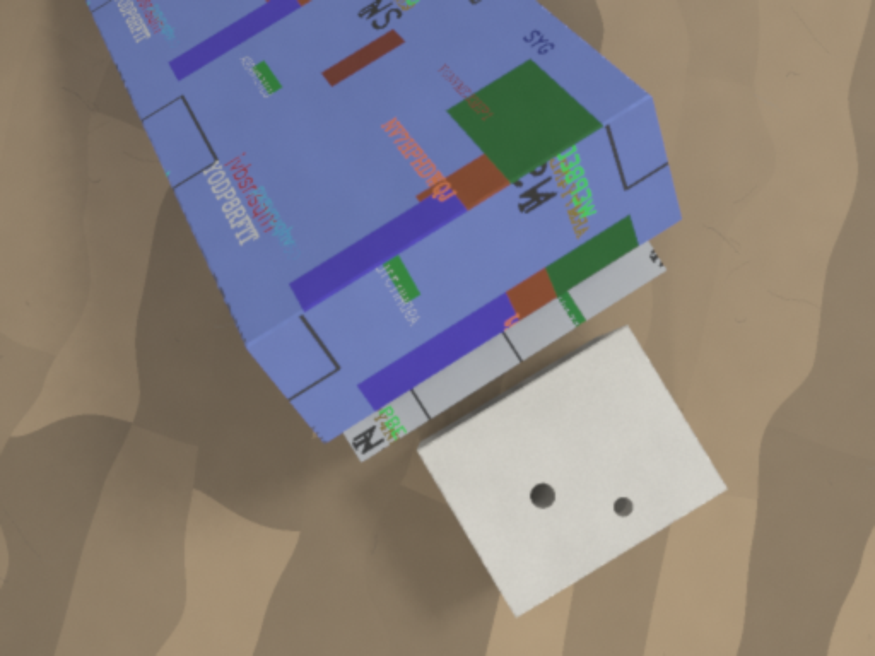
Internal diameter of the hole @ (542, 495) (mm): 7
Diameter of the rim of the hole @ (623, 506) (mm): 5
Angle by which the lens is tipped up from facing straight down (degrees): 4
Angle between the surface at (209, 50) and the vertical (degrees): 51
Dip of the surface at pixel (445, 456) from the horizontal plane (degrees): 0
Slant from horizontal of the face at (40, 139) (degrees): 0
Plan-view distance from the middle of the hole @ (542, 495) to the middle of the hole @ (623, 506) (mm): 21
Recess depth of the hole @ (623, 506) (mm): 10
